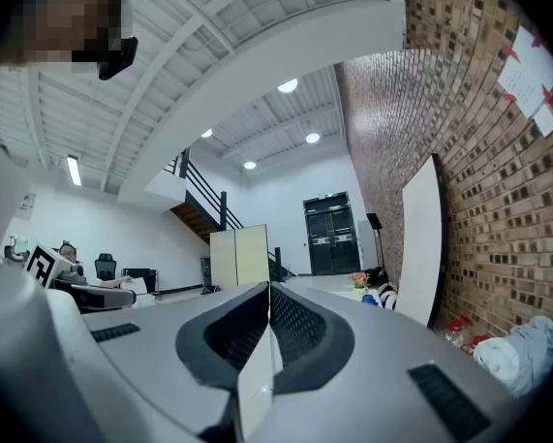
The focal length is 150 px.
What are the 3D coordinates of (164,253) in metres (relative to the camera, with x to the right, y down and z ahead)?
(-3.356, 1.006, 3.687)

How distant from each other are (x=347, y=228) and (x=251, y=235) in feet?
13.214

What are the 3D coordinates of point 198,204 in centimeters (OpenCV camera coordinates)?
(-230.0, -49.5, 393.2)

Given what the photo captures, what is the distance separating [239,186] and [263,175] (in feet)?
4.609

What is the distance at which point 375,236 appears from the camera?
4096 millimetres

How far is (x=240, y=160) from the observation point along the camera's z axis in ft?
23.533

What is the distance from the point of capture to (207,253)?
5.192m

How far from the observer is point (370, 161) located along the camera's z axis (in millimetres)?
2930

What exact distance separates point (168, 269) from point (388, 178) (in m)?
5.869

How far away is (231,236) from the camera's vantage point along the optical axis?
3661 millimetres

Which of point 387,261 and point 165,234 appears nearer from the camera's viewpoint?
point 387,261

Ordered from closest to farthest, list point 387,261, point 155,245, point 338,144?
point 387,261 < point 155,245 < point 338,144

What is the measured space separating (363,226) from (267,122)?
17.094 feet

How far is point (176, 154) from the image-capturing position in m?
1.609

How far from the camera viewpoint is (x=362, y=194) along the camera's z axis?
508.1 cm

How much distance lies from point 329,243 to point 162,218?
240.61 inches

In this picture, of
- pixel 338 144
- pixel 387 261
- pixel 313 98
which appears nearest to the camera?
pixel 387 261

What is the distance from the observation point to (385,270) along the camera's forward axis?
3185 millimetres

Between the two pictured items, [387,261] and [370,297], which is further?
[387,261]

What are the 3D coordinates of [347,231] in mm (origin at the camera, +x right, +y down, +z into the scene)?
(2822, 406, 5544)

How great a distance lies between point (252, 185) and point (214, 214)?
10.172 ft

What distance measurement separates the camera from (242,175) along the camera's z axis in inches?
305.38

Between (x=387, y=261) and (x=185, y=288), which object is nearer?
(x=387, y=261)
